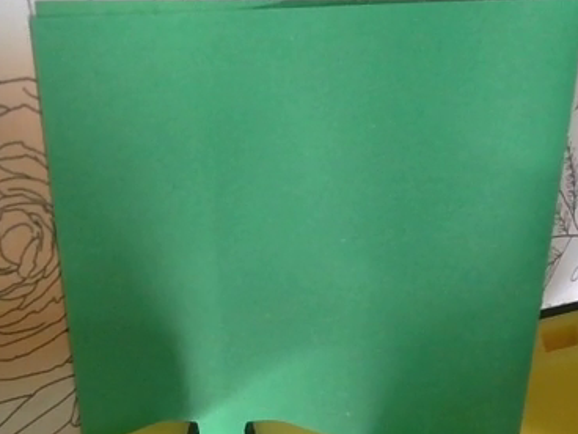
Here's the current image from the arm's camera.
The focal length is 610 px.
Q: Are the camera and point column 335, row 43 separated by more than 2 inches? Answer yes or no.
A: Yes
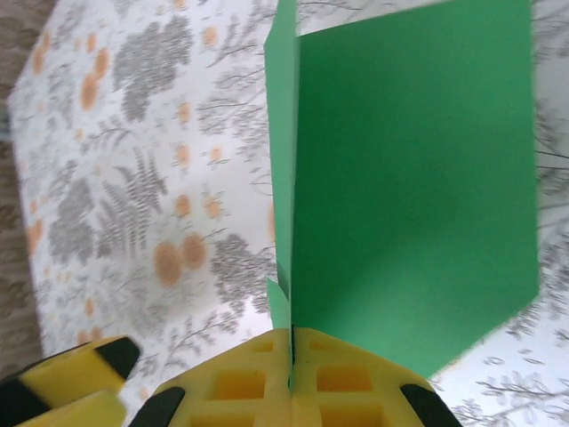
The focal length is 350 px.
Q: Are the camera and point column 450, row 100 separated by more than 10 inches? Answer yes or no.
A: No
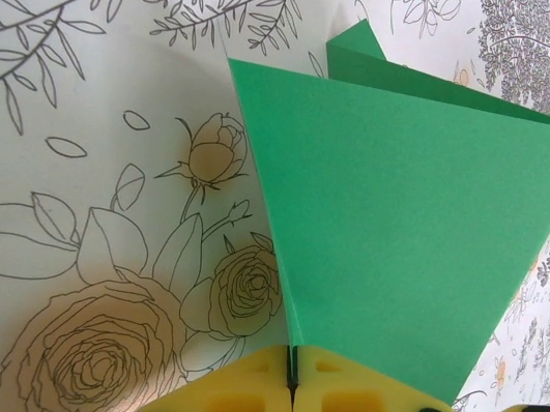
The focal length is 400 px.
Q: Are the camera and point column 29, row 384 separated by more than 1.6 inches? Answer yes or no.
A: Yes
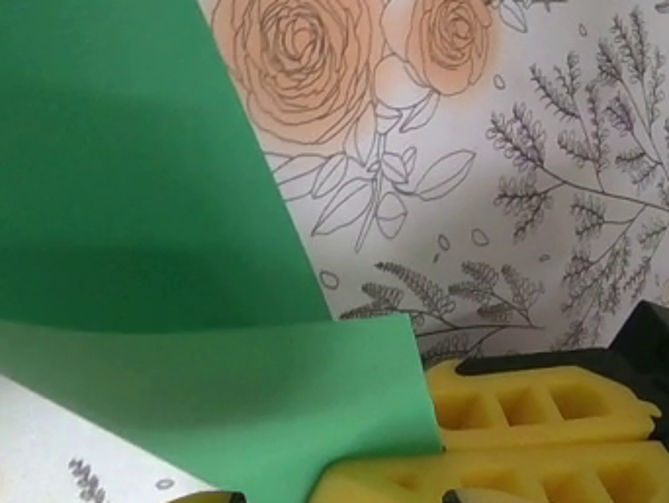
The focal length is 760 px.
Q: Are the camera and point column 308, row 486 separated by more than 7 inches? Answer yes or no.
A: No
